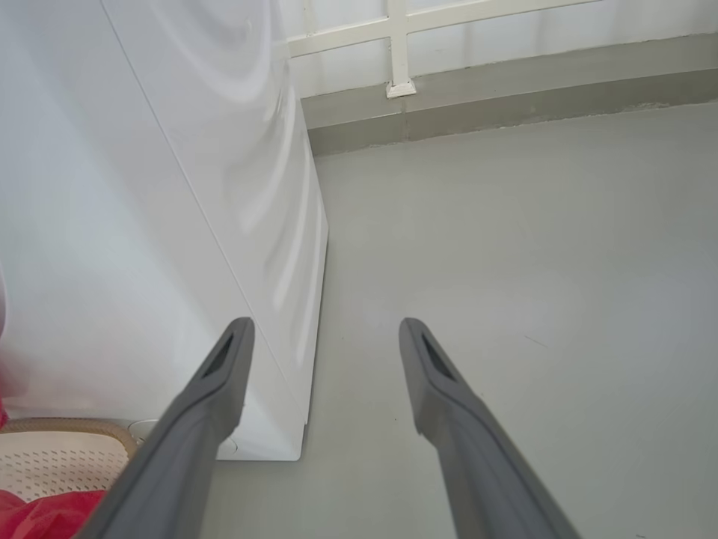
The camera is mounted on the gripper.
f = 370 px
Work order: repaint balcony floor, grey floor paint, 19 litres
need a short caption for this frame Gripper over a grey floor
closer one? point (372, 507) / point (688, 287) It looks like point (372, 507) is nearer.
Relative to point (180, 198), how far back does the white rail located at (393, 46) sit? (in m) That's about 0.663 m.
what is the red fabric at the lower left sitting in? It's in a light-coloured basket with small holes in its side.
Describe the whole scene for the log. A tall white appliance-like cabinet stands on a smooth grey floor, with a basket and some red fabric beside it at the lower left. A white railing on a low grey ledge runs along the back. Two grey gripper fingers reach in from the bottom, with nothing held between them.
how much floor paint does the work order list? It lists 19 litres of grey floor paint.
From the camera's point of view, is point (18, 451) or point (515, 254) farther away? Point (515, 254) sits farther back.
